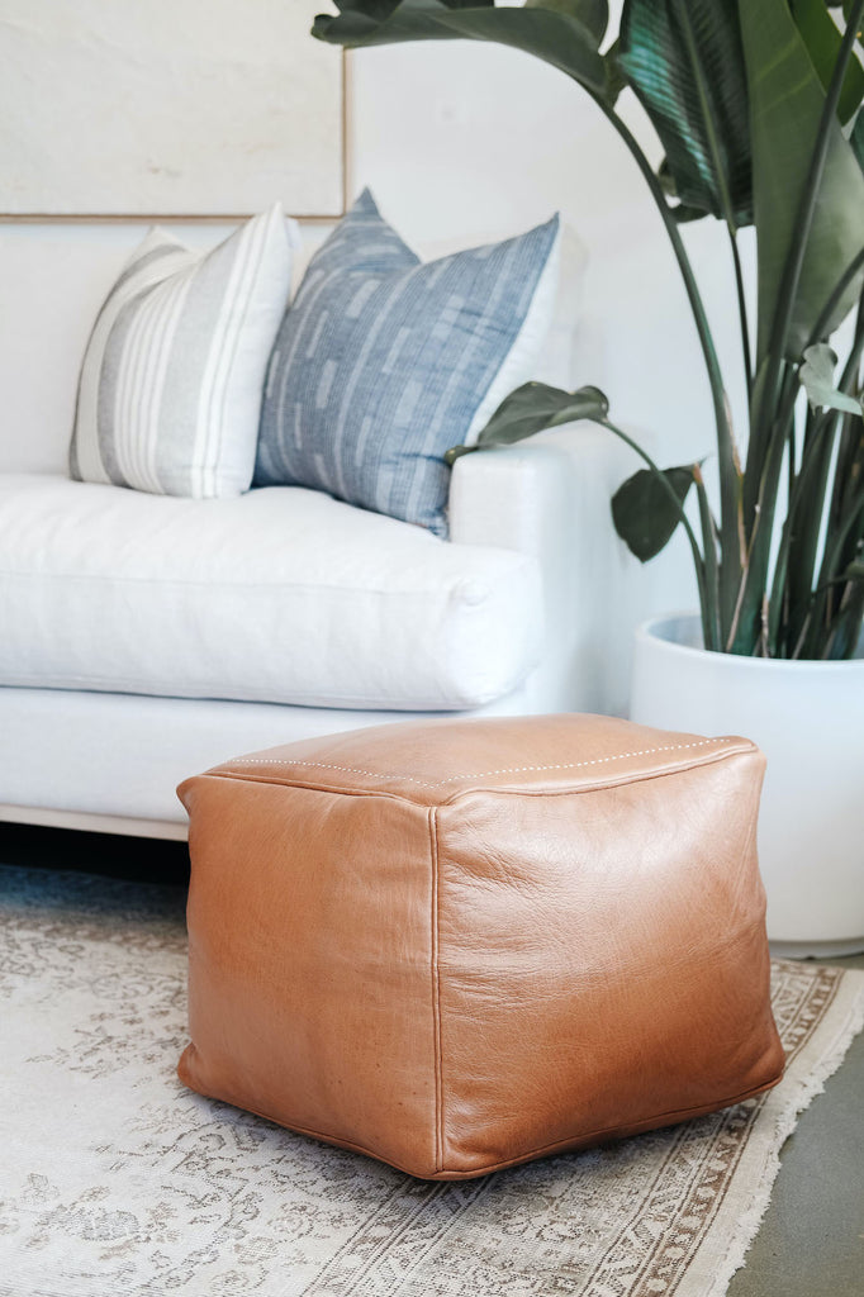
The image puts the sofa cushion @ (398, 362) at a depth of 2.84 metres.
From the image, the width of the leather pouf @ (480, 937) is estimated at 0.45 metres.
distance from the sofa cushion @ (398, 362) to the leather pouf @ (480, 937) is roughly 1.11 metres
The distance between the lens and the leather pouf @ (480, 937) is 1.96 metres.
